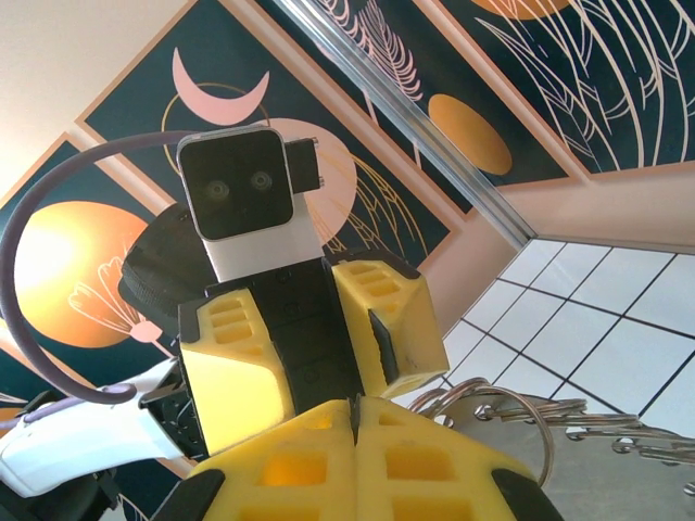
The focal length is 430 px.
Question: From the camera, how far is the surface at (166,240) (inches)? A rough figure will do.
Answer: Around 10 inches.

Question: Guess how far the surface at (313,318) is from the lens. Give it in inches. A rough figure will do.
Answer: Around 7 inches.

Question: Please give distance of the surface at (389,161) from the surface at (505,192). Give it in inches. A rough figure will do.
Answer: Around 9 inches.

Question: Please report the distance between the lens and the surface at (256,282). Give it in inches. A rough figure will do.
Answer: Around 7 inches.

